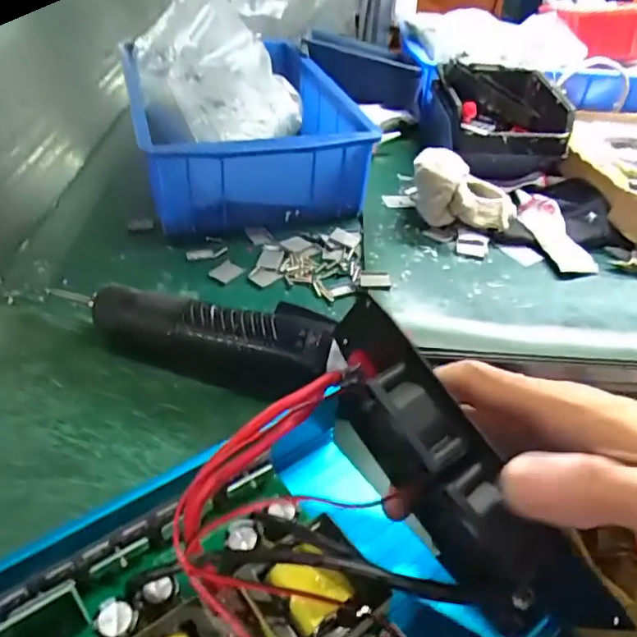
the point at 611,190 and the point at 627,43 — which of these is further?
the point at 627,43

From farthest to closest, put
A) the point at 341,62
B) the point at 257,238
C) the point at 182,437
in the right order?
the point at 341,62
the point at 257,238
the point at 182,437

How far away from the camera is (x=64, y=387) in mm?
331

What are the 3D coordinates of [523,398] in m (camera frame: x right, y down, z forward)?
(0.080, 0.031, 0.212)

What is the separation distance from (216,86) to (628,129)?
0.459 m

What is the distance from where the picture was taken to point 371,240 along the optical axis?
1.535 feet

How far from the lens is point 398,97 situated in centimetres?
65.2

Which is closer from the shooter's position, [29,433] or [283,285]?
[29,433]

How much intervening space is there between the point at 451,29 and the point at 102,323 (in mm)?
521

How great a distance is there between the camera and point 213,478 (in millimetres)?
205

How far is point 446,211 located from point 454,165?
0.045 meters

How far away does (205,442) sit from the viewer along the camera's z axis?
1.010ft

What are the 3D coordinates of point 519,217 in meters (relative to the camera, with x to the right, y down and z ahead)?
(0.190, -0.096, 0.515)

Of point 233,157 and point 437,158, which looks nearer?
point 233,157

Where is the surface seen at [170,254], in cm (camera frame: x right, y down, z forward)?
(-12.0, -5.2, 44.0)

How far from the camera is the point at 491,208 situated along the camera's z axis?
486 millimetres

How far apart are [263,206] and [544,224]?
25.9 centimetres

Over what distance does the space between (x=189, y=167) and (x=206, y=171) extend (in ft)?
0.045

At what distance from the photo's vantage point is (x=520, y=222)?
49.9 centimetres

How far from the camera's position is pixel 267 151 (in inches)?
16.63

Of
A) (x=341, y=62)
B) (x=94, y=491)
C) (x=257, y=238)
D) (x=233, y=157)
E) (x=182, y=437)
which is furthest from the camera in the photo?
(x=341, y=62)

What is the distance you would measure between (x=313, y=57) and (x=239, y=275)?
0.295m

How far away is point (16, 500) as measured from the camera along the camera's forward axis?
0.895 ft
